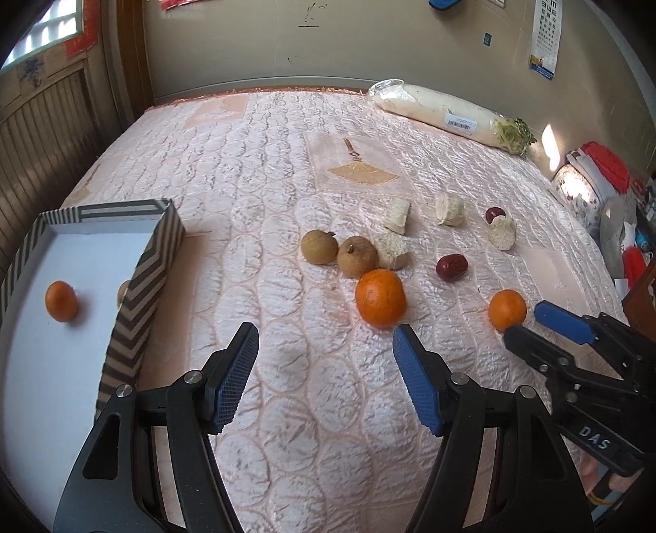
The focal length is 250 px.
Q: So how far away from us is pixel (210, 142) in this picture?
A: 28.0 cm, roughly.
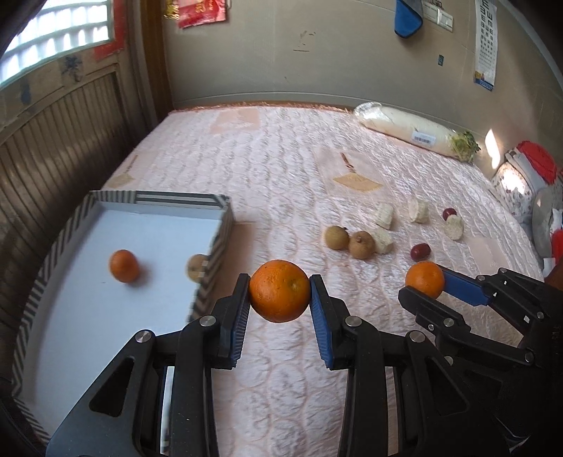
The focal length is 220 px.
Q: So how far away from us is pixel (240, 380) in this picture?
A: 13.4 cm, roughly.
